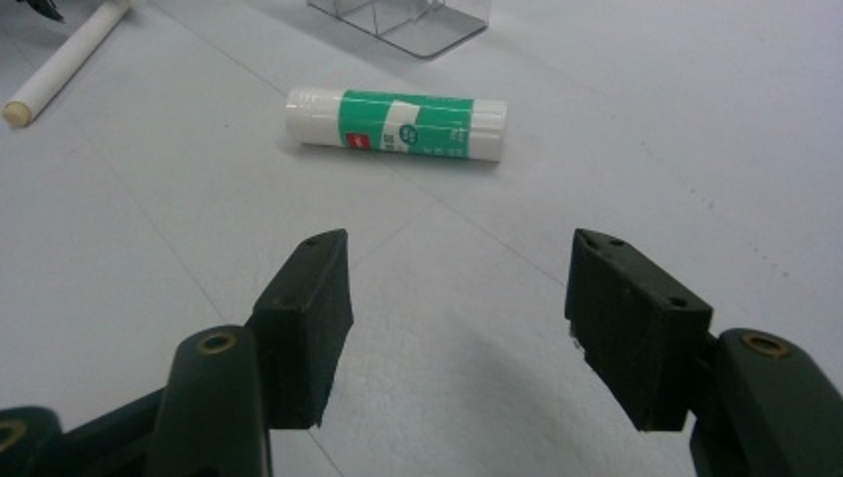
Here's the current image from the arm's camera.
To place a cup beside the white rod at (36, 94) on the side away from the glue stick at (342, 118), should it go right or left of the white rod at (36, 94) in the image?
left
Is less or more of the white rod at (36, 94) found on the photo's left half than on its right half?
more
